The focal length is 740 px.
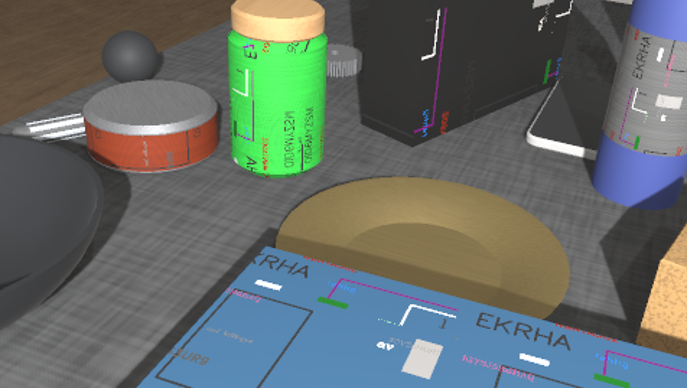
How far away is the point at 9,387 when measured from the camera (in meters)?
0.32

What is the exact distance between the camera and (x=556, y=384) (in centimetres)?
25.1

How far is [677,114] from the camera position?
0.44m

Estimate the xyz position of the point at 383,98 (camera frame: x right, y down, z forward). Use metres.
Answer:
(0.030, -0.071, 0.543)

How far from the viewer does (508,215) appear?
0.43 meters

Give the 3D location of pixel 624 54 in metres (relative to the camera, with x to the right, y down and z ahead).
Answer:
(0.177, -0.089, 0.453)

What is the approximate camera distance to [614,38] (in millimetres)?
808

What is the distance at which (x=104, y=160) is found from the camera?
1.584 feet

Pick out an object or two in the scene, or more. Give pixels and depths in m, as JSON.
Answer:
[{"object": "gear", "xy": [342, 61], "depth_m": 0.650}, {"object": "phone", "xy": [572, 118], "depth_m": 0.581}, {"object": "plate", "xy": [435, 241], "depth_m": 0.425}, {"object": "screwdriver", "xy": [54, 129], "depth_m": 0.512}]

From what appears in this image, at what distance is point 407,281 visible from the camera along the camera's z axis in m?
0.39

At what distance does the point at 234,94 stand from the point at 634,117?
0.25 metres

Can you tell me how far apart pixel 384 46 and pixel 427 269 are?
0.19m

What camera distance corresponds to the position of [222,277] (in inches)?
15.53
